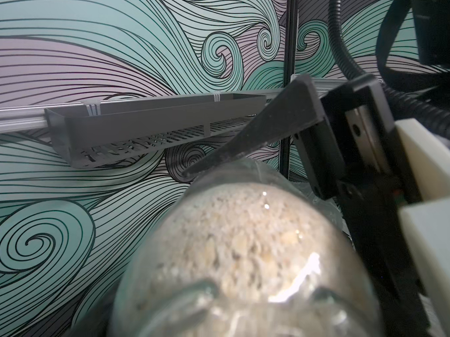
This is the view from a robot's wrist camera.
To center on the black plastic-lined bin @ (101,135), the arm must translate left.
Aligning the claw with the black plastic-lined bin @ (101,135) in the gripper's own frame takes 6.8 in to the left and 1.1 in down.
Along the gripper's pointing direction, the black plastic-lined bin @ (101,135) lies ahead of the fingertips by 7.4 in.
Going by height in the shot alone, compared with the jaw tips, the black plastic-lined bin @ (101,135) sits higher.
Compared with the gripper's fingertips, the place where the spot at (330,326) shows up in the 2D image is lower.
